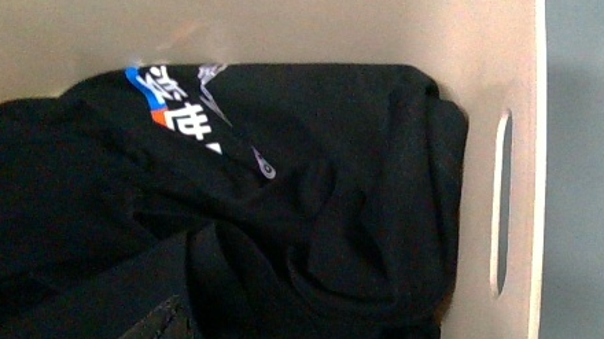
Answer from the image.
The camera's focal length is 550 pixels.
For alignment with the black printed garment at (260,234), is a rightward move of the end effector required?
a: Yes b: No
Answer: b
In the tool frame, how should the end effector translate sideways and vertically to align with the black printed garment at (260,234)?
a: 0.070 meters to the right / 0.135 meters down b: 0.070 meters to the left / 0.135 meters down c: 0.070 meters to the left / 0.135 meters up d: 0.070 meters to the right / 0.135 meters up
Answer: b
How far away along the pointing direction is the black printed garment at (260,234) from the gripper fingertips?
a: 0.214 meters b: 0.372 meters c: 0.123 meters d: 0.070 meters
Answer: a
